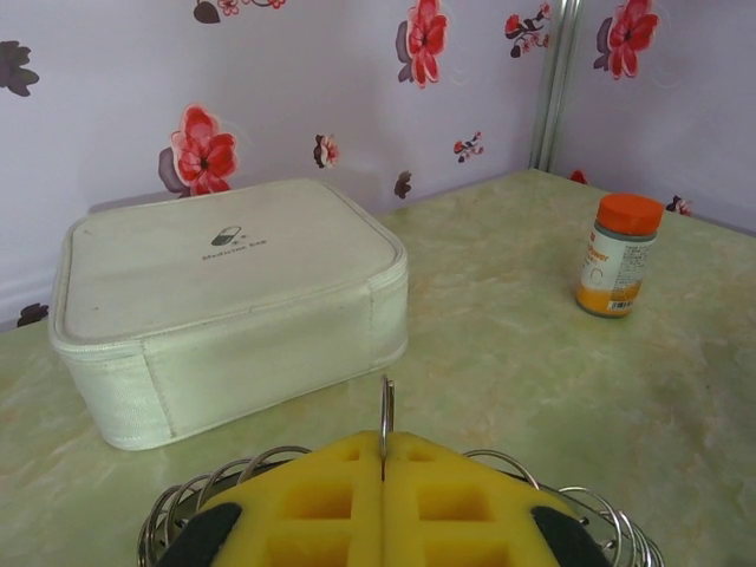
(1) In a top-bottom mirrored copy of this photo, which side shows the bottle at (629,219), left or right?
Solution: Right
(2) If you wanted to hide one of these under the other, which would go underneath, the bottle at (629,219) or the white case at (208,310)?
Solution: The bottle
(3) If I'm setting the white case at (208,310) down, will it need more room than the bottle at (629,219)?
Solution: Yes
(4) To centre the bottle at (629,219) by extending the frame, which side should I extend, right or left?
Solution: Right
